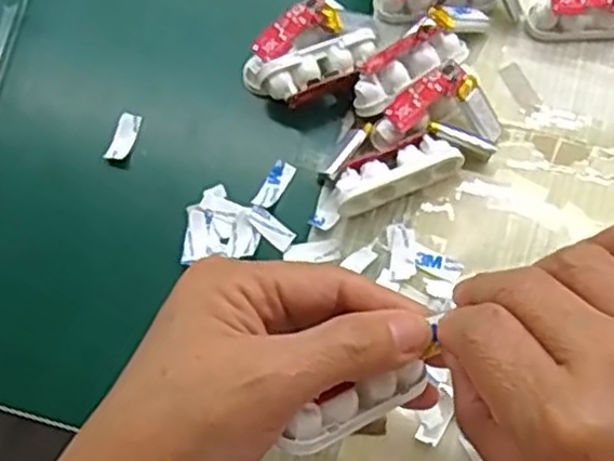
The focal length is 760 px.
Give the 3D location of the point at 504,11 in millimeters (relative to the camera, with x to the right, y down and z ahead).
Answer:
(102, -113, 393)

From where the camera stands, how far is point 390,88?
0.372 meters

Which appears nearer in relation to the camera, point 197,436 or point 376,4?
point 197,436

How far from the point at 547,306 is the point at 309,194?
183 mm

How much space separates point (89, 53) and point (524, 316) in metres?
0.294

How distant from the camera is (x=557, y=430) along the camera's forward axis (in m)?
0.177

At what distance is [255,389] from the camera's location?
0.226m

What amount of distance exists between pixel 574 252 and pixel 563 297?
0.68 inches

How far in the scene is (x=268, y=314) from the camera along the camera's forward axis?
0.256 meters

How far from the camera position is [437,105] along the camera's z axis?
371 millimetres

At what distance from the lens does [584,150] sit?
14.51 inches

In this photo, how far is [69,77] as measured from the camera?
0.412 metres

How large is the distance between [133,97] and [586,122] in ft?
0.749

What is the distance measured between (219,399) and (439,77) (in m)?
0.207

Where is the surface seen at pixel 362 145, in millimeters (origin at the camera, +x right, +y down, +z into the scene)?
(28, -41, 371)

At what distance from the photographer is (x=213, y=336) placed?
242mm

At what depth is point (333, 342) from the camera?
0.773 ft

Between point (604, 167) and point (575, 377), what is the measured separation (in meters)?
0.207

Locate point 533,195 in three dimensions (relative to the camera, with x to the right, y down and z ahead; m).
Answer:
(0.110, -0.017, 0.361)
